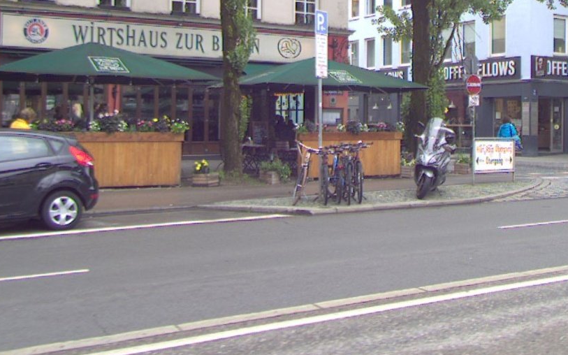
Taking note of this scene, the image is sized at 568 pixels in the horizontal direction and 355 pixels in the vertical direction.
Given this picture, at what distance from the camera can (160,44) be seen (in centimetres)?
2233

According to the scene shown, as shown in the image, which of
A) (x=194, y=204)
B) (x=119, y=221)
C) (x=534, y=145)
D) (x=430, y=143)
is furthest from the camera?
(x=534, y=145)

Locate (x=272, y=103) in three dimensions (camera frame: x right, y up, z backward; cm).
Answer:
(-42, 260, -2494)

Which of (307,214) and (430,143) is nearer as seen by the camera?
(307,214)

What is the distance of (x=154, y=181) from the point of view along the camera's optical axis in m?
15.6

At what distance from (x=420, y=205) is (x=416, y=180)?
109 centimetres

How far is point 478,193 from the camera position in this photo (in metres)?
14.0

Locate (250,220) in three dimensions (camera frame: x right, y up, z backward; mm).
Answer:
(-506, -621, -10708)

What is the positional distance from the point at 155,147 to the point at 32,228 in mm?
5556

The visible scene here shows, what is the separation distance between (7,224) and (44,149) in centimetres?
127

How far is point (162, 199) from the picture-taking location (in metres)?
13.0

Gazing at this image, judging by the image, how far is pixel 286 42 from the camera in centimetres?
2456

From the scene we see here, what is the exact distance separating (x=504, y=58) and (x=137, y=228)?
82.9 feet

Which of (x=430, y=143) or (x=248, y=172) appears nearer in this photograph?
(x=430, y=143)

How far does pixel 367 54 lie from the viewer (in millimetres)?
41850

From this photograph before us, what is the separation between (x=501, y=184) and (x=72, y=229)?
929 centimetres

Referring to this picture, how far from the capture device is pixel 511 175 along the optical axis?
17.1m

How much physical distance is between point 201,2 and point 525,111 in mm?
15903

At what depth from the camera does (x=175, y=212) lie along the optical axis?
11.6 metres

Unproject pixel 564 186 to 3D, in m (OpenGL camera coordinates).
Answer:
(6.28, -0.21, -15.28)

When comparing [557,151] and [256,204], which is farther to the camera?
[557,151]

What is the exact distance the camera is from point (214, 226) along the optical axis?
33.4ft

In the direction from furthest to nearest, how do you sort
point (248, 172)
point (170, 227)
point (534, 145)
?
point (534, 145)
point (248, 172)
point (170, 227)
